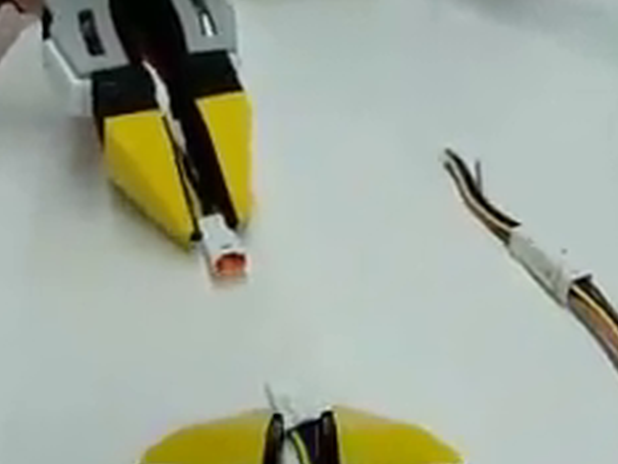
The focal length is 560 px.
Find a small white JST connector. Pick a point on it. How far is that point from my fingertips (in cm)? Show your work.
Where the fingertips would meet: pixel (340, 397), depth ≈ 12.8 cm
Small white JST connector: pixel (224, 250), depth ≈ 18.1 cm
Ahead = object depth - fingertip depth = 18.1 - 12.8 = 5.3 cm
Right of the fingertips ≈ -3.4 cm
Down from the fingertips ≈ -2.9 cm
Straight-line distance = √(ahead² + right² + down²) = √(5.3² + (-3.4)² + (-2.9)²) = 6.9 cm
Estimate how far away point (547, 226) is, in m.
0.195
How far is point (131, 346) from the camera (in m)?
0.153
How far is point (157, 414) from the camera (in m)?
0.132
